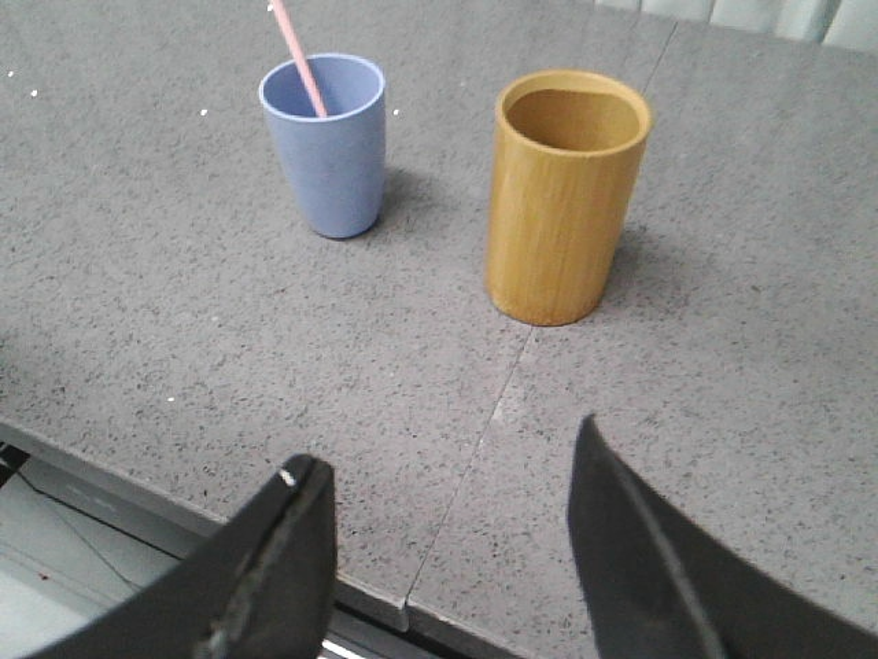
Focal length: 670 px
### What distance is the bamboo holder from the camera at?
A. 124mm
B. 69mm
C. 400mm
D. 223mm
C.

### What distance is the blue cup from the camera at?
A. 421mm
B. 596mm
A.

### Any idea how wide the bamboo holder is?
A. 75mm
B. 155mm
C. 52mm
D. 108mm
A.

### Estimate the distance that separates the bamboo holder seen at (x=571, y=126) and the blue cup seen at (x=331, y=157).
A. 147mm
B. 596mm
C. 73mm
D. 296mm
A.

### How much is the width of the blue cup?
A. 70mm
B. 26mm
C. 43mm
A.

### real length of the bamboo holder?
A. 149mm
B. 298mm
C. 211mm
A.

